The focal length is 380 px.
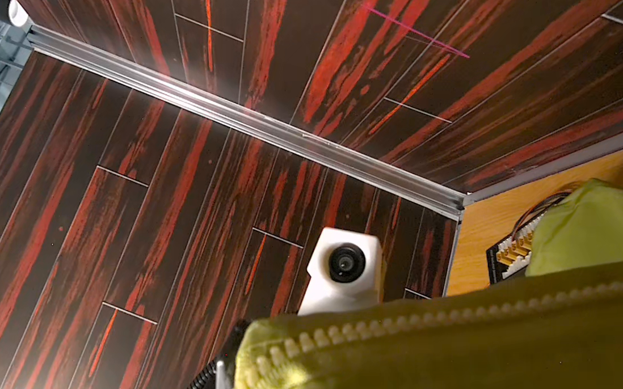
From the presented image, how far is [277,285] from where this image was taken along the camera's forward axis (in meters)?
0.755

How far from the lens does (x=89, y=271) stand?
661 mm

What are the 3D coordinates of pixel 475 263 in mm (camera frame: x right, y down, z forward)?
(273, 115, 714)

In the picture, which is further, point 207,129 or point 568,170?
point 207,129

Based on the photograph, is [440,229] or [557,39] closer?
[557,39]

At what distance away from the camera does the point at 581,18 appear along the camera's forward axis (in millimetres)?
428

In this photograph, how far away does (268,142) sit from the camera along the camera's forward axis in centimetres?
82.0

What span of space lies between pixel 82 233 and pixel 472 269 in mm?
721

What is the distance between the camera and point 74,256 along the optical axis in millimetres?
660

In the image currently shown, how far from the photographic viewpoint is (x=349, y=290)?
8.04 inches

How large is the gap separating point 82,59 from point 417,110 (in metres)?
0.660

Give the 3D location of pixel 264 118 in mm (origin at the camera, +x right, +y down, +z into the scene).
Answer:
(-104, -147, 794)

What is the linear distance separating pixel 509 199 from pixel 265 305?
45.8 centimetres

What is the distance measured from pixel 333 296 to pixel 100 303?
0.626 meters

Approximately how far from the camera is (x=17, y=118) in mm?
690

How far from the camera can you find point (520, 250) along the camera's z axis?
0.596 metres

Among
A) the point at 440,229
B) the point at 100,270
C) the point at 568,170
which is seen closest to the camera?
the point at 568,170

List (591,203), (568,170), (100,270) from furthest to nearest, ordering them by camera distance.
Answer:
(100,270) → (568,170) → (591,203)

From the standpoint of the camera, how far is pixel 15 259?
0.629 m

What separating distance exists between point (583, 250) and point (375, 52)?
316 millimetres

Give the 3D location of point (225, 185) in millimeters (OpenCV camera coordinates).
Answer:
(-182, -16, 775)

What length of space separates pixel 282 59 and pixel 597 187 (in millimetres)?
412

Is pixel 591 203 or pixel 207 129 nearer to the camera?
pixel 591 203
